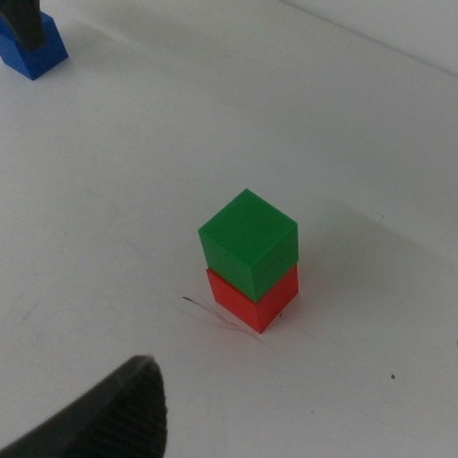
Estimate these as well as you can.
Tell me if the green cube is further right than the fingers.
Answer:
no
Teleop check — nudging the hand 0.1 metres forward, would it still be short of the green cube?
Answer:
yes
